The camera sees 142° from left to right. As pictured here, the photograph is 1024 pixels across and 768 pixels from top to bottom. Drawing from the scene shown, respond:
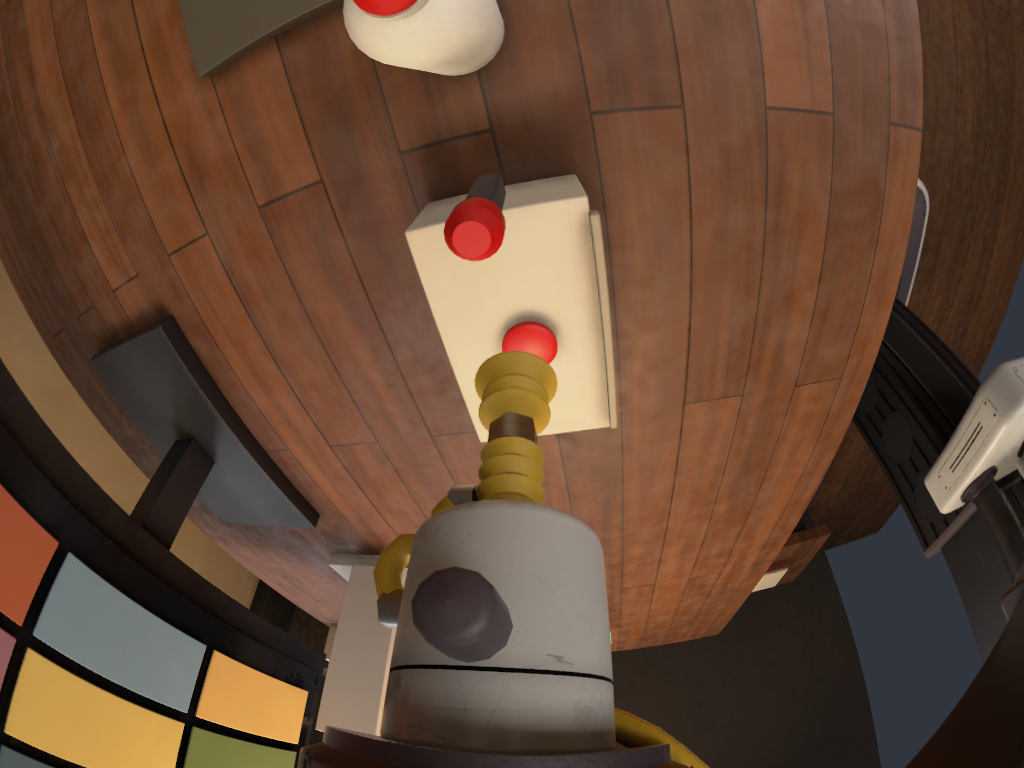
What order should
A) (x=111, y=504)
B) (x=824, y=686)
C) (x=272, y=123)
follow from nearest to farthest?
(x=272, y=123) → (x=111, y=504) → (x=824, y=686)

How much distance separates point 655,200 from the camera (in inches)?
12.72

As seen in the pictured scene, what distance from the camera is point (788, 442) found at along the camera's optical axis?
1.691 ft

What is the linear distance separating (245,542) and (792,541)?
178.2 cm

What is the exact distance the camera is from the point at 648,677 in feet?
4.829

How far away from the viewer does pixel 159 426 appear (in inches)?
20.08

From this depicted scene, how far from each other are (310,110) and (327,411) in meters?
0.363

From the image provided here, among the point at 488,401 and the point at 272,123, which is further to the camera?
the point at 272,123

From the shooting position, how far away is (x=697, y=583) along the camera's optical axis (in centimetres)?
83.6

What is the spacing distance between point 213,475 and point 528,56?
2.470 ft

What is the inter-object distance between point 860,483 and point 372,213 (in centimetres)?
278.6

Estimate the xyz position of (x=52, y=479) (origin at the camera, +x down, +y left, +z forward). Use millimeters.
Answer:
(108, 521, 249)

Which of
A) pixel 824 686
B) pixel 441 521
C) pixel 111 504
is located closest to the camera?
pixel 441 521

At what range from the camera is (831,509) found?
1.993 m

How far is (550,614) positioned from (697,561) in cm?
86.6

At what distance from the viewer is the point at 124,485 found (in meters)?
1.401

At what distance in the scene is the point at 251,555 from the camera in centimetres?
86.7

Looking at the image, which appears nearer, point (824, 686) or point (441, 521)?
point (441, 521)

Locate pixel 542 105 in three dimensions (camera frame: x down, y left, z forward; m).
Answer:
(-0.221, -0.024, 0.277)

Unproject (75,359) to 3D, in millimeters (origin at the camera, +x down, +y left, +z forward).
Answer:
(-46, 817, 463)

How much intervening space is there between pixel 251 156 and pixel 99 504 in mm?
446

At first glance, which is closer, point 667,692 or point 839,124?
point 839,124

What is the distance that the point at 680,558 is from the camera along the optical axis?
0.741 m
